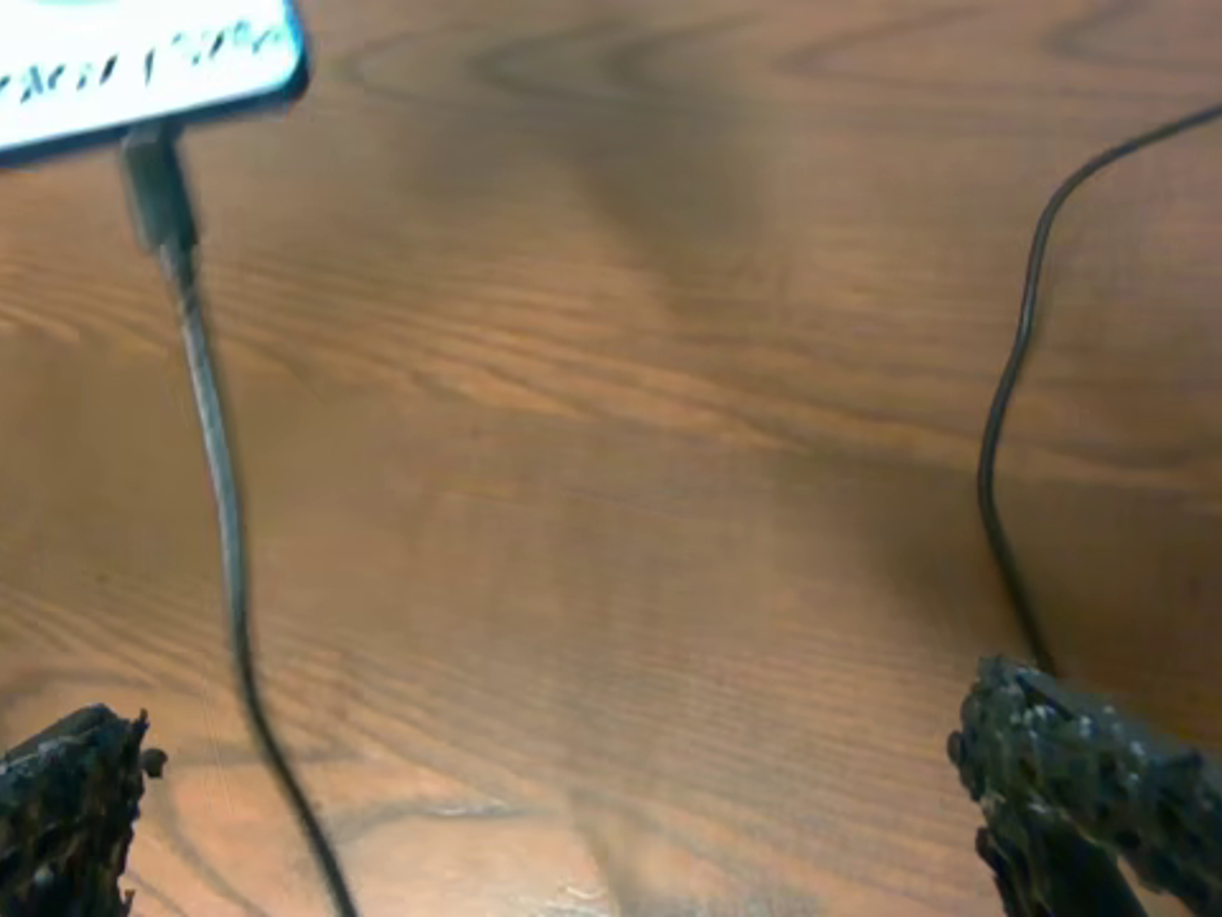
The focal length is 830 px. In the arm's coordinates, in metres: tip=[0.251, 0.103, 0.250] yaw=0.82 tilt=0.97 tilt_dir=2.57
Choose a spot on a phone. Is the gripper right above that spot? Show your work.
Phone: at (49, 72)
Where the gripper would land: (696, 875)
Offset right in the picture ≈ -0.092 m
Offset up in the picture ≈ 0.131 m
Picture right, in the arm's axes = (cos(yaw), sin(yaw)) = (cos(0.82), sin(0.82)) = (0.682, 0.731)
Picture up, in the arm's axes = (-sin(yaw), cos(yaw)) = (-0.731, 0.682)
Move = offset right × picture right + offset up × picture up = -0.092 × (0.682, 0.731) + 0.131 × (-0.731, 0.682) = (-0.159, 0.022) m
Goal = tip + move = (0.251, 0.103) + (-0.159, 0.022) = (0.092, 0.125) m
Distance to move = √((-0.159)² + 0.022²) = 0.161 m
Lined up (within 0.02 m)? 0.161 ≥ 0.02, so no
